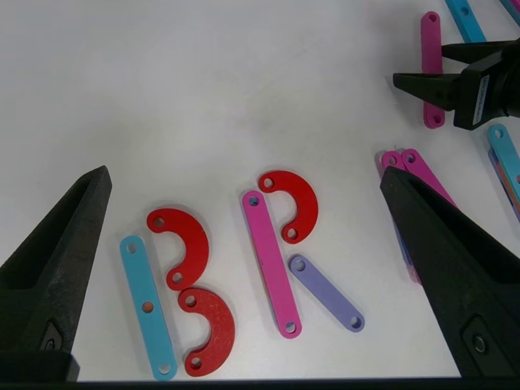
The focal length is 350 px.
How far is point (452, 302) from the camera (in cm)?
8.6
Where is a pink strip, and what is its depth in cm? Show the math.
Location: (261, 232)
Edges: (250, 191), (293, 337)
Size in pixels = √((293 − 250)² + (337 − 191)²) = 152 px
Real size ≈ 13.1 cm
Distance from the camera = focal length × real size ÷ size in pixels = 350 × 13.1 ÷ 152 = 30.2 cm
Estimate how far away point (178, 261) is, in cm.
30.5
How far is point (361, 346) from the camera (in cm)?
31.2
